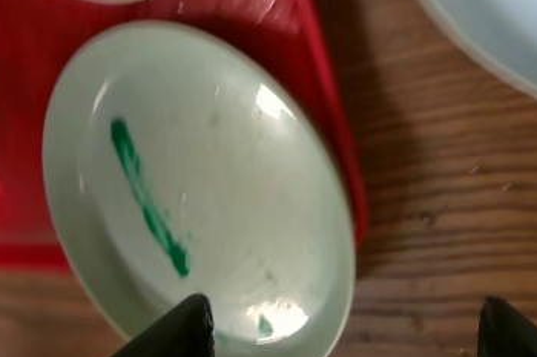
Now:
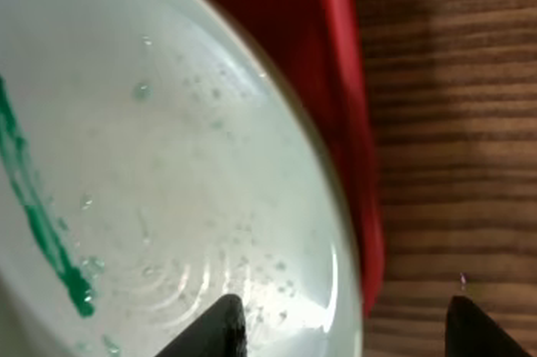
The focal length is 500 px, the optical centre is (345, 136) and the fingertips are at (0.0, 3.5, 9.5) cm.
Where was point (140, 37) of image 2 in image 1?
[213, 87]
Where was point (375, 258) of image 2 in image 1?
[360, 204]
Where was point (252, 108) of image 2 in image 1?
[279, 122]
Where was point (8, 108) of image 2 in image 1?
[129, 140]
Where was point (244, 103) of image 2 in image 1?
[274, 120]
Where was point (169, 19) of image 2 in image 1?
[228, 75]
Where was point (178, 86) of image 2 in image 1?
[235, 114]
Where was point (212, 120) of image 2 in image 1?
[257, 133]
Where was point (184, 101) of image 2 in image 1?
[240, 124]
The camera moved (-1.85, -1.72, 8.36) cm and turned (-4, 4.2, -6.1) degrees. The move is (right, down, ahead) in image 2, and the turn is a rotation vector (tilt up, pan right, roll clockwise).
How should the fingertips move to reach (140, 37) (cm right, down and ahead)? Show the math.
Same point in image 1: (213, 87)
Lens distortion: small
Corrected for the turn = (213, 87) rotated by (4, -4.2, 6.1) degrees = (179, 34)
Disparity in x = 179 - 140 = 39 px
Pixels from centre = 179 - 345 = -166 px
Depth = (focal length · move right - pixels from centre · move ahead) / disparity = (500 · (-1.85) - (-166) · 8.36) / 39 = (-925 - (-1387.76)) / 39 = 462.76 / 39 = 11.9 cm
Right of the camera = (x - centre x) · depth / focal length = (140 - 345) · 11.9 / 500 = -4.9 cm
Down from the camera = (y - centre y) · depth / focal length = (37 - 136) · 11.9 / 500 = -2.4 cm
From the fingertips = (right, down, depth) - fingertips = (-4.9, -2.4, 11.9) - (0.0, 3.5, 9.5) = (-4.9, -5.9, 2.4) cm
Between the fingers? no
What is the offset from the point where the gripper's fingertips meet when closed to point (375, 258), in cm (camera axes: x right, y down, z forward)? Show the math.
Same point in image 1: (360, 204)
Lens distortion: small
Corrected for the turn = (360, 204) rotated by (4, -4.2, 6.1) degrees = (318, 168)
Disparity in y = 168 - 258 = -90 px
Pixels from centre = 168 - 136 = 32 px
Depth = (focal length · move down - pixels from centre · move ahead) / disparity = (500 · (-1.72) - 32 · 8.36) / (-90) = (-860 - 267.52) / (-90) = -1127.52 / (-90) = 12.5 cm
Right of the camera = (x - centre x) · depth / focal length = (375 - 345) · 12.5 / 500 = 0.8 cm
Down from the camera = (y - centre y) · depth / focal length = (258 - 136) · 12.5 / 500 = 3.0 cm
From the fingertips = (right, down, depth) - fingertips = (0.8, 3.0, 12.5) - (0.0, 3.5, 9.5) = (0.8, -0.5, 3.0) cm
Between the fingers? no
